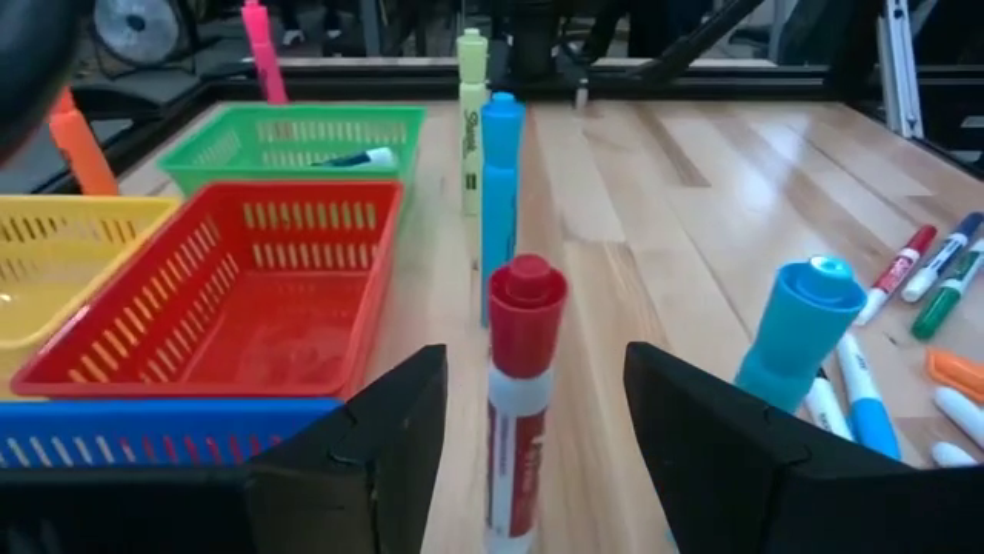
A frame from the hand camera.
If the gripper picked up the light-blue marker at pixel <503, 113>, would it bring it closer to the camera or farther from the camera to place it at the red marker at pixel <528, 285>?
closer
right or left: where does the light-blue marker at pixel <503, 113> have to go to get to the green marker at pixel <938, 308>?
right
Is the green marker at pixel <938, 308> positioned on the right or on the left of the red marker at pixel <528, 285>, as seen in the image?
right
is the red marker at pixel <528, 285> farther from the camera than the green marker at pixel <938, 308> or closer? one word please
closer
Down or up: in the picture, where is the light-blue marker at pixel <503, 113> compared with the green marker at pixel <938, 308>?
up
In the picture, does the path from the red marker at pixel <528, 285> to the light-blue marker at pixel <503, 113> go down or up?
up
